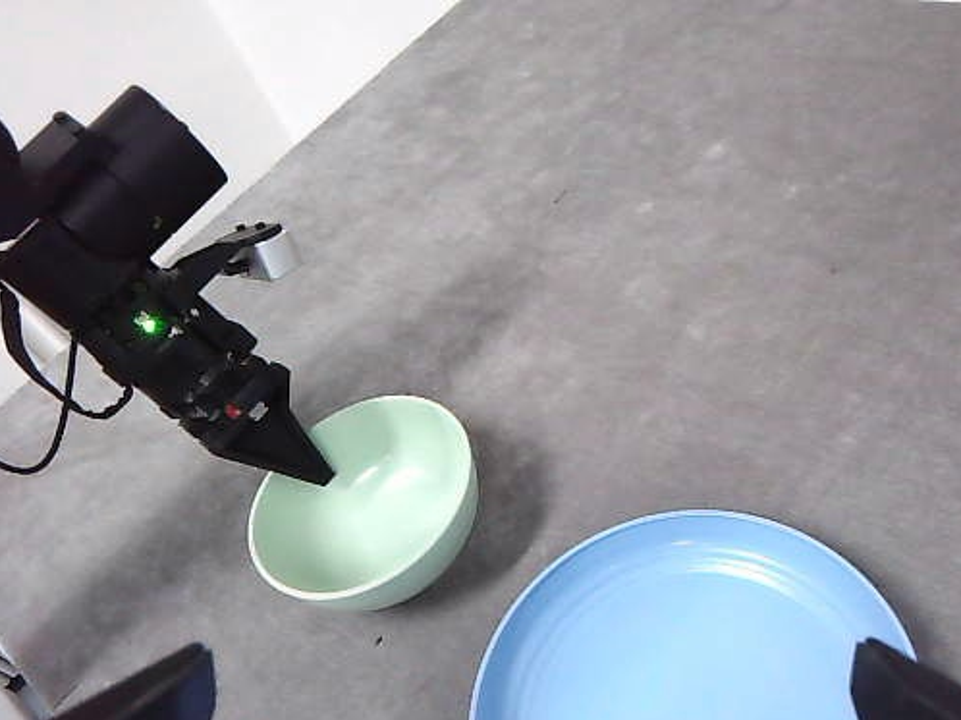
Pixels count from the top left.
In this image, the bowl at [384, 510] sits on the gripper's left.
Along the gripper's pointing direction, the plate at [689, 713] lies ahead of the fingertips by 8.7 inches.
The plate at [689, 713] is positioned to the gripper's right.
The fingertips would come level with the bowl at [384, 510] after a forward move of 14.5 inches.
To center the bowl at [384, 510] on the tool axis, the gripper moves 3.5 inches left and 5.6 inches down.
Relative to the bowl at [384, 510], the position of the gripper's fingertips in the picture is lower.
